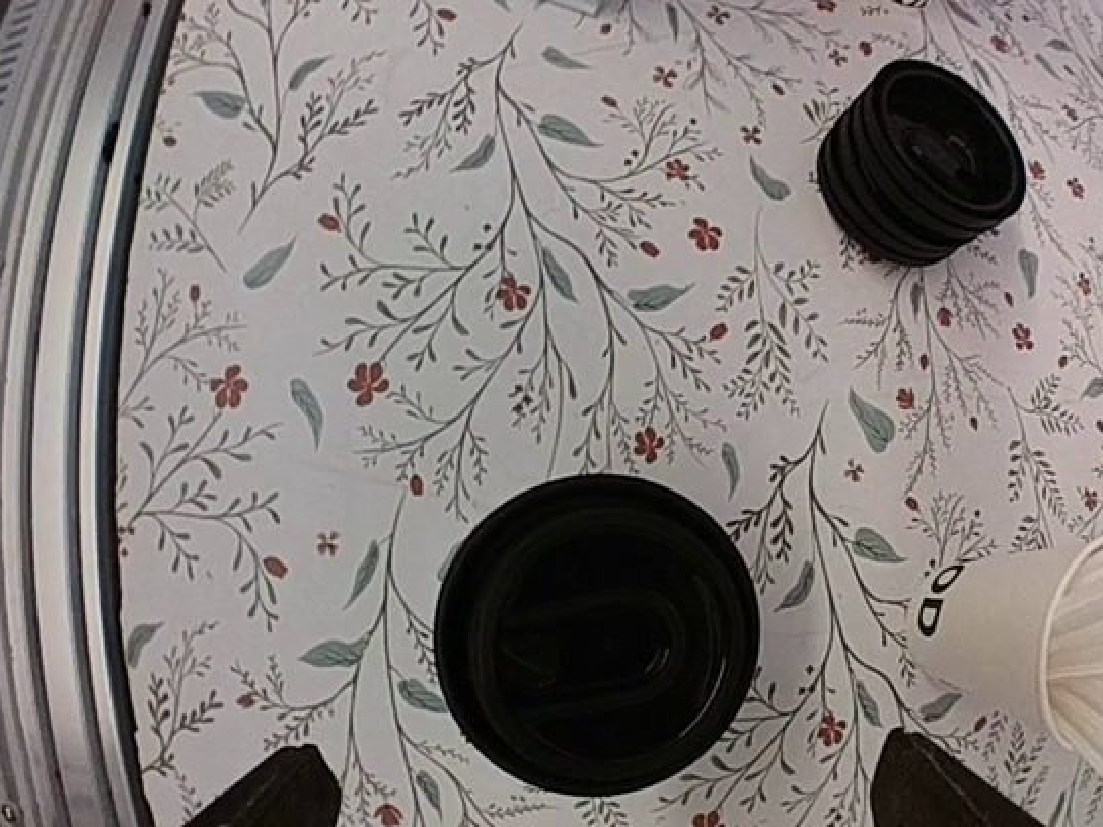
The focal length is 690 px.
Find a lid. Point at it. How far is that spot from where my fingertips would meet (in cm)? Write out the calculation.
Where the fingertips would meet: pixel (600, 786), depth ≈ 9.3 cm
Lid: pixel (599, 611), depth ≈ 16.6 cm
Ahead = object depth − fingertip depth = 16.6 − 9.3 = 7.3 cm
Right of the fingertips ≈ 0.1 cm
Down from the fingertips ≈ -0.8 cm
Distance = √(ahead² + right² + down²) = √(7.3² + 0.1² + (-0.8)²) = 7.3 cm
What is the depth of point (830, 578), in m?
0.304
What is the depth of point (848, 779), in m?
0.293
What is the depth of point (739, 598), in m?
0.177
